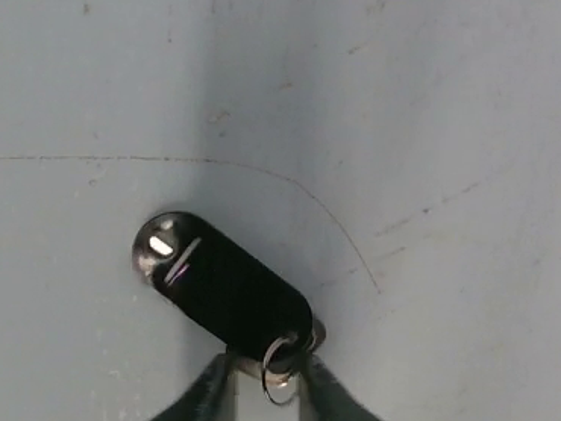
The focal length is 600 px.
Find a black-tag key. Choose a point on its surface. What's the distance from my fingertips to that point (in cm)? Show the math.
Where the fingertips would meet: at (265, 366), depth ≈ 14.9 cm
Black-tag key: at (226, 285), depth ≈ 14.5 cm
Forward = object depth - fingertip depth = 14.5 - 14.9 = -0.4 cm
Right of the fingertips ≈ -0.9 cm
Down from the fingertips ≈ -2.0 cm
Distance = √(forward² + right² + down²) = √((-0.4)² + (-0.9)² + (-2.0)²) = 2.2 cm
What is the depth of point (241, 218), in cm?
14.1
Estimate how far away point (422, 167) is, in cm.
13.9
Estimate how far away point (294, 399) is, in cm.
15.8
